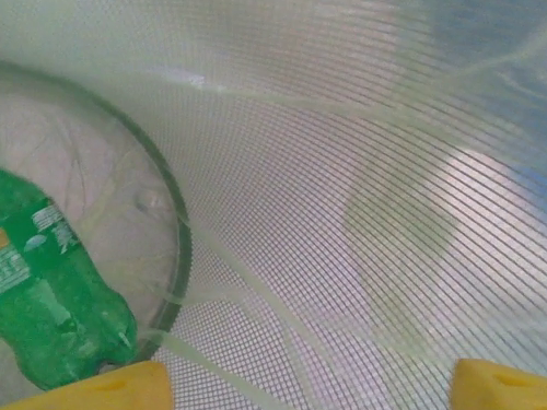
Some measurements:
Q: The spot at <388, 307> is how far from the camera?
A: 18.1cm
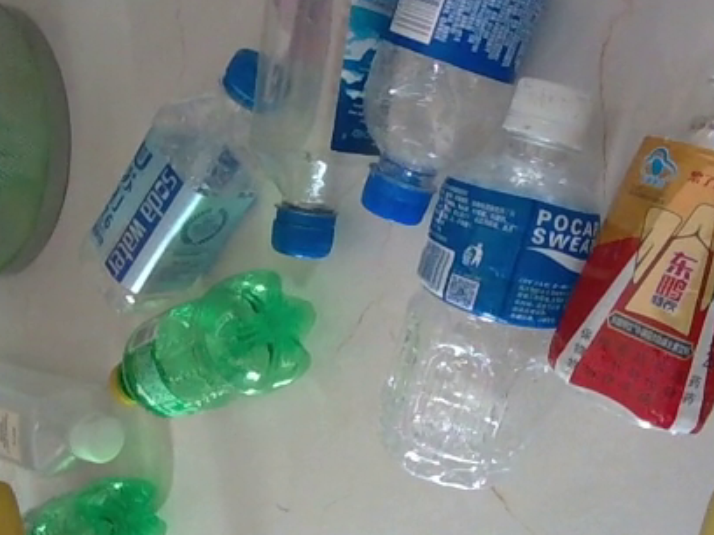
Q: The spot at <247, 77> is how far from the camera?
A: 33.9cm
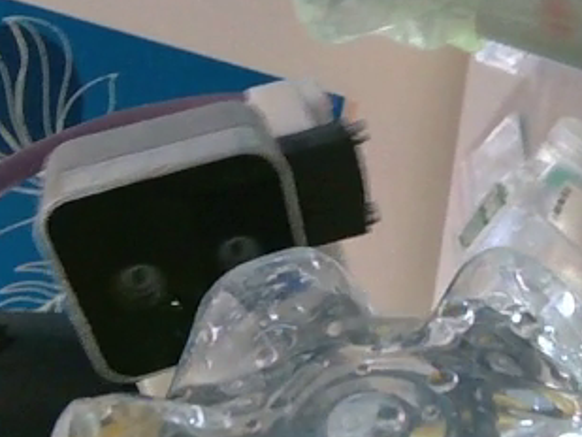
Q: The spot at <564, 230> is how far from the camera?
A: 51.7cm
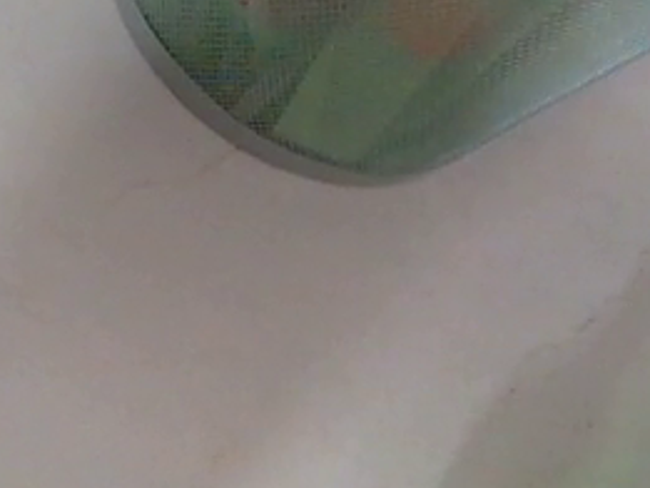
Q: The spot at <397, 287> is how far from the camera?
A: 42.6cm
